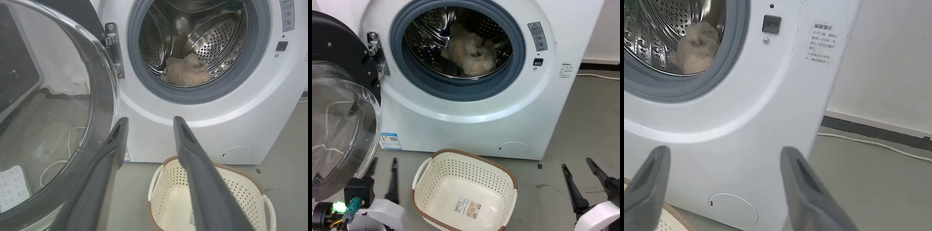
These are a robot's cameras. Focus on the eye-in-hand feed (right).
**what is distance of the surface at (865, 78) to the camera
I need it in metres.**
0.955 metres.

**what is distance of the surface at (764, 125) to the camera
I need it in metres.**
0.445 metres.

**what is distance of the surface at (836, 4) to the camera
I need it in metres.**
0.342 metres.

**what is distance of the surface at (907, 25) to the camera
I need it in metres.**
0.861 metres.

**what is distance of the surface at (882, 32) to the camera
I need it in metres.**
0.879 metres.

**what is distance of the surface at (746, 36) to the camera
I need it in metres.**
0.398 metres.

